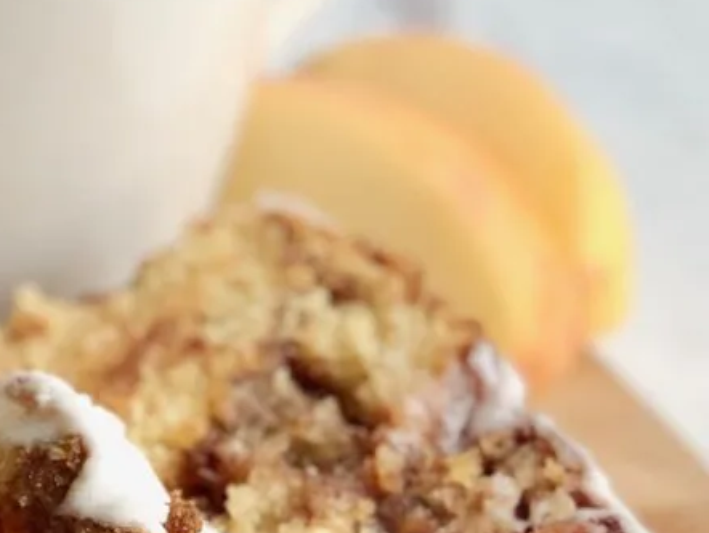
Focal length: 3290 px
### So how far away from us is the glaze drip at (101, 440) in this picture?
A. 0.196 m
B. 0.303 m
B.

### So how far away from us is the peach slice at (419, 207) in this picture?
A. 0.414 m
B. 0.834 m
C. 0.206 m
A.

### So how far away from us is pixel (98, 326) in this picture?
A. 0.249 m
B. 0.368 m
B.

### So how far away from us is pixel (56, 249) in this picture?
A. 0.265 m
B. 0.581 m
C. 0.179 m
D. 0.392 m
D.

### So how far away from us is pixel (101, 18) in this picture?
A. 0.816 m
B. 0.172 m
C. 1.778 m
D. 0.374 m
D.

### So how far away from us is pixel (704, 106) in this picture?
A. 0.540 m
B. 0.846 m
A.

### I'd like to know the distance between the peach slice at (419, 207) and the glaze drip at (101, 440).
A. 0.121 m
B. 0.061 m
A.

